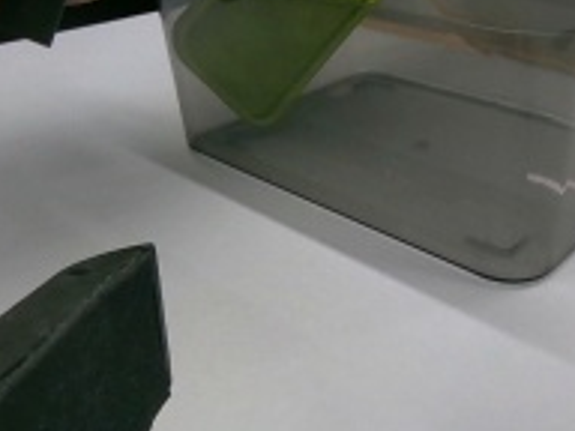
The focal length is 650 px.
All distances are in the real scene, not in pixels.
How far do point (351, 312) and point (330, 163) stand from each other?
0.077 m

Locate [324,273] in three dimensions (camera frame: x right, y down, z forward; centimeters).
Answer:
(1.6, 2.4, 26.5)

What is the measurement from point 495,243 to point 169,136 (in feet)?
0.734

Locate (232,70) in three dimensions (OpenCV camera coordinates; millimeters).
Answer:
(-24, -68, 317)

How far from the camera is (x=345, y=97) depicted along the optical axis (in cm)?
26.6

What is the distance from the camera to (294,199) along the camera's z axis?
0.321m

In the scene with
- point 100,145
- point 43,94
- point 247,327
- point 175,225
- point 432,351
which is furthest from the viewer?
point 43,94

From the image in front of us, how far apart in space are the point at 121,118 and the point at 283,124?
159 millimetres

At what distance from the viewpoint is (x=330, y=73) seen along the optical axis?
0.266 meters

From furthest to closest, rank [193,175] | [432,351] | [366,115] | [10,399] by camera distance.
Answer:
[193,175] → [366,115] → [432,351] → [10,399]

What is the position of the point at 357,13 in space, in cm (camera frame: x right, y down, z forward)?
(2.7, -7.5, 24.1)

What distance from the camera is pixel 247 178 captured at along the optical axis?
344 mm

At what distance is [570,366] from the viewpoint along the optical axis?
8.01 inches

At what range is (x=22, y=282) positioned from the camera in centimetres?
28.0

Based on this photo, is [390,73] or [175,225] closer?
[390,73]

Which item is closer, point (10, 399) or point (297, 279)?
point (10, 399)

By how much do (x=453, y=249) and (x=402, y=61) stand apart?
7.7 cm

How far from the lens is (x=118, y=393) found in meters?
0.085

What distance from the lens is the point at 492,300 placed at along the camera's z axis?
238mm

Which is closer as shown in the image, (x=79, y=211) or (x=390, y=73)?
(x=390, y=73)

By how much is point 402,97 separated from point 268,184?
11.1cm

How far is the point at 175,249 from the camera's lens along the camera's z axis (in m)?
0.290

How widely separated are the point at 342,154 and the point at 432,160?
0.050m
